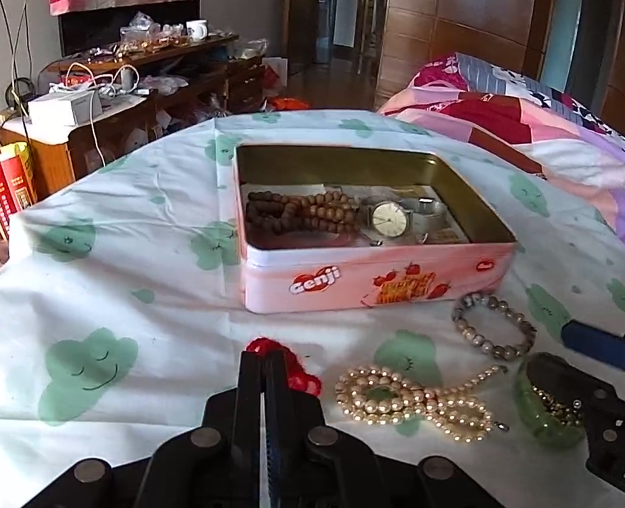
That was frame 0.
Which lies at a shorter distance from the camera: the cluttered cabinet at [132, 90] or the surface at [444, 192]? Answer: The surface at [444, 192].
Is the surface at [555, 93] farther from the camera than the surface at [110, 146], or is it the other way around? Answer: The surface at [555, 93].
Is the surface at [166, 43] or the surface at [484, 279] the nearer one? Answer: The surface at [484, 279].
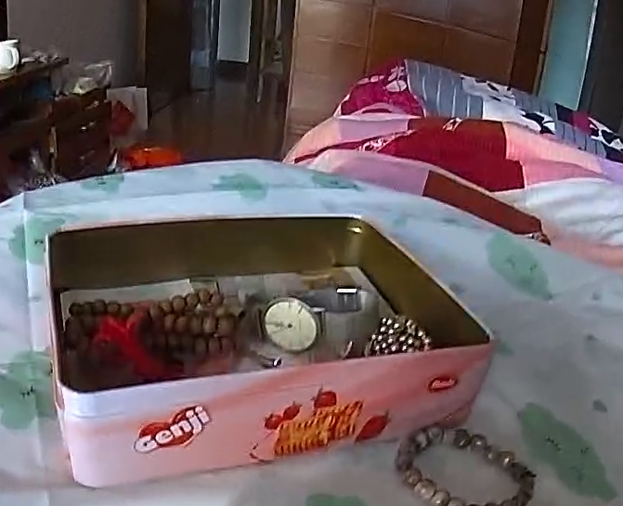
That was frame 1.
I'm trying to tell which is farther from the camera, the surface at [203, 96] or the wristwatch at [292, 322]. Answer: The surface at [203, 96].
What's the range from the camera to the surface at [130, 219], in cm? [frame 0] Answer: 26.4 cm.
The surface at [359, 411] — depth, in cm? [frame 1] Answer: 23.6 cm.
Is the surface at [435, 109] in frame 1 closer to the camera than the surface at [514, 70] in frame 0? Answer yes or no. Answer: Yes.
